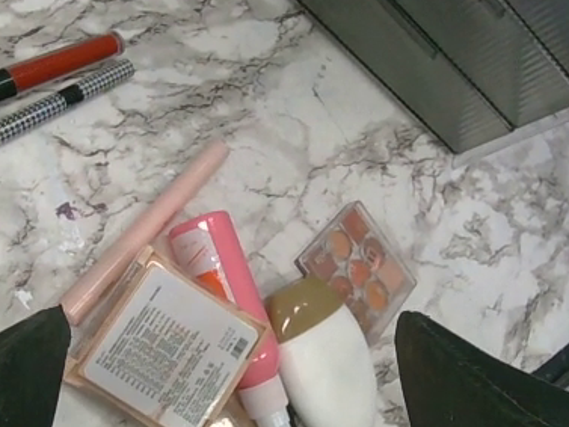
If you cropped inward from the left edge of this photo, which would be cut off first, the square palette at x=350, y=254 or the pink tube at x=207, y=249?

the pink tube

If the square palette should be pushed toward the pink tube, do the fingers go on its right or left side in the camera image?

right

